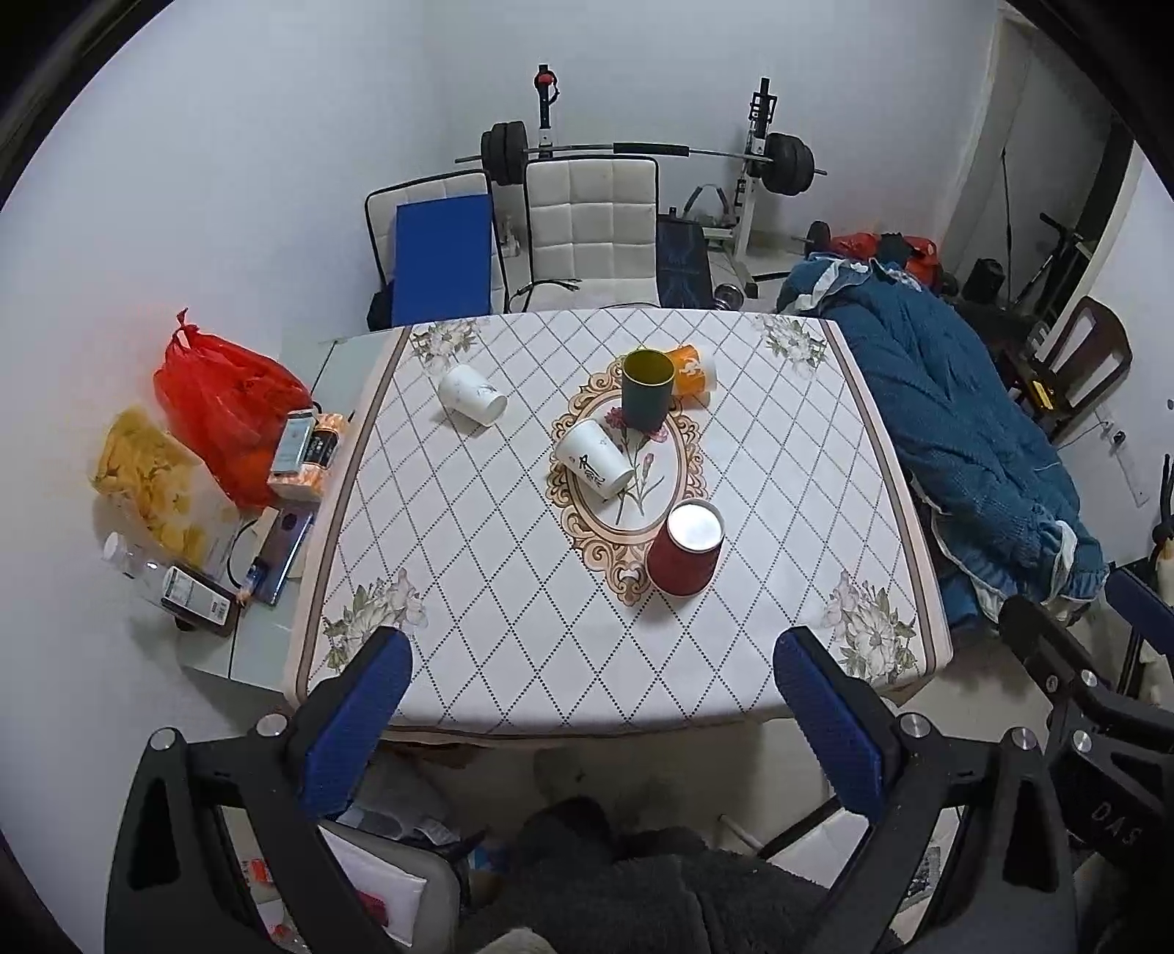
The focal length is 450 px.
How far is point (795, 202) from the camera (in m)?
1.950
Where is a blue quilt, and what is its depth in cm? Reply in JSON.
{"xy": [968, 428], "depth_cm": 101.0}
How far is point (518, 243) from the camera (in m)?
2.099
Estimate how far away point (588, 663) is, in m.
0.477
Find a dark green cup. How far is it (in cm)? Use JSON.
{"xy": [646, 389], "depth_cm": 55.0}
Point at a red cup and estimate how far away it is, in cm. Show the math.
Location: (687, 548)
Opposite edges: (658, 533), (717, 562)
Size in the image = sqrt((717 - 658)^2 + (562 - 533)^2) = 66 px
Real size: about 6.9 cm
Distance from the camera = focal length * real size / size in the image = 450 * 6.9 / 66 = 47.0 cm
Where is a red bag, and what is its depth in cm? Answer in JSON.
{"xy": [226, 398], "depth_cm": 50.5}
